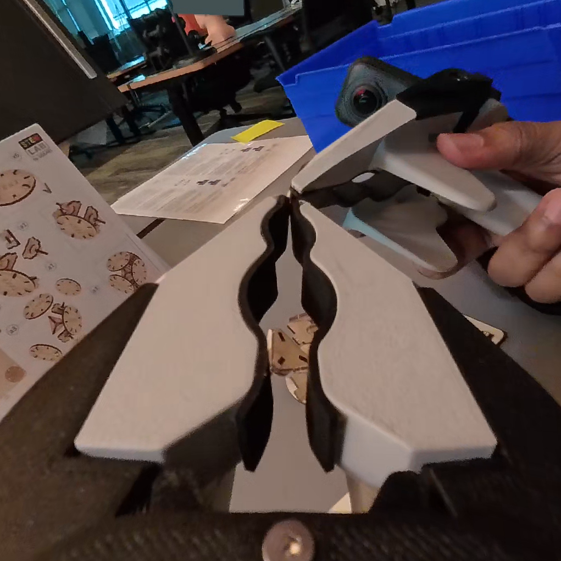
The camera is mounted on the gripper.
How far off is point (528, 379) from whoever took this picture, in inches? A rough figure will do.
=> 3 in
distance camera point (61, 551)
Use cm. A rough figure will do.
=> 5 cm
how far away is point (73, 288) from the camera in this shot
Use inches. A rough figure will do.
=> 14 in
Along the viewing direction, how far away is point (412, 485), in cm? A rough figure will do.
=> 6 cm
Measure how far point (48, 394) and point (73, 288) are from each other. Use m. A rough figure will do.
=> 0.31 m
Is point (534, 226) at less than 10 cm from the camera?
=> nope
